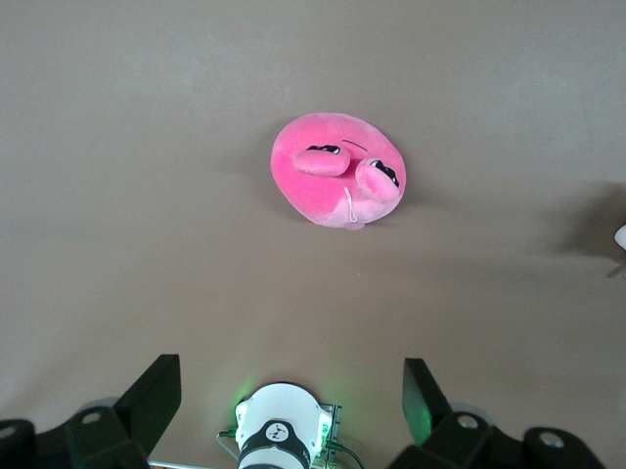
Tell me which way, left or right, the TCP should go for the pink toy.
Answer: right
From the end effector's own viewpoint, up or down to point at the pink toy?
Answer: up
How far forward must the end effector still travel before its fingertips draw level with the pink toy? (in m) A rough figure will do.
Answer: 0.25
